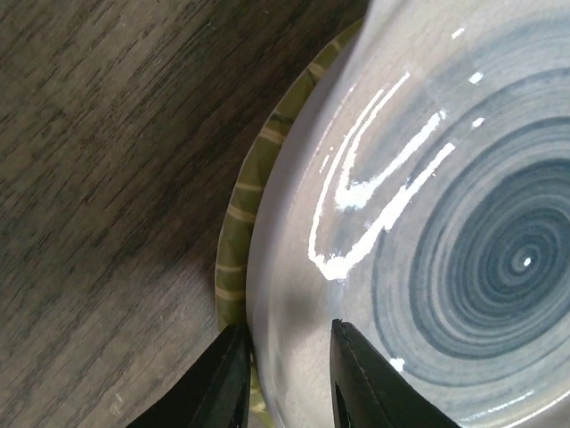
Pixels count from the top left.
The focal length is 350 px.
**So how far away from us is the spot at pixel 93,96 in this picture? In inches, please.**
Roughly 3.6 in.

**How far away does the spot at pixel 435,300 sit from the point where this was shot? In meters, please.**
It's roughly 0.108 m from the lens.

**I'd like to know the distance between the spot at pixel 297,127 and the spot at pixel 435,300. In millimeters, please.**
I get 70 mm.

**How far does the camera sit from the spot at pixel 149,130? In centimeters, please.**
About 9.8 cm.

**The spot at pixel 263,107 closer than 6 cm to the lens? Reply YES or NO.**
NO

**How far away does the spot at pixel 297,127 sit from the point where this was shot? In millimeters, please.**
Approximately 80 mm.

